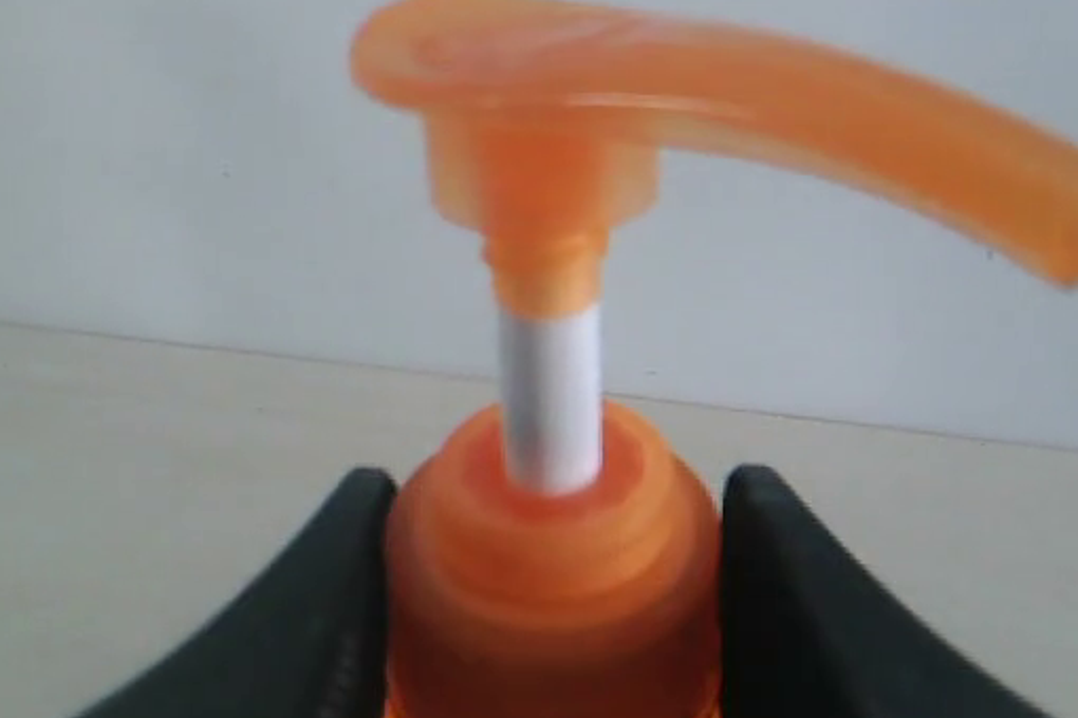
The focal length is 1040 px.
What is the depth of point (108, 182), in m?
0.560
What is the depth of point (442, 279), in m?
0.543
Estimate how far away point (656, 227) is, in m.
0.502
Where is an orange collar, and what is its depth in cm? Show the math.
Location: (556, 630)
Endpoints: (392, 611), (716, 604)
Size in the image = √((716 - 392)² + (611 - 604)²) = 324 px
True size ≈ 3.1 cm
Depth = focal length × true size / size in the image = 1040 × 3.1 / 324 = 10.0 cm
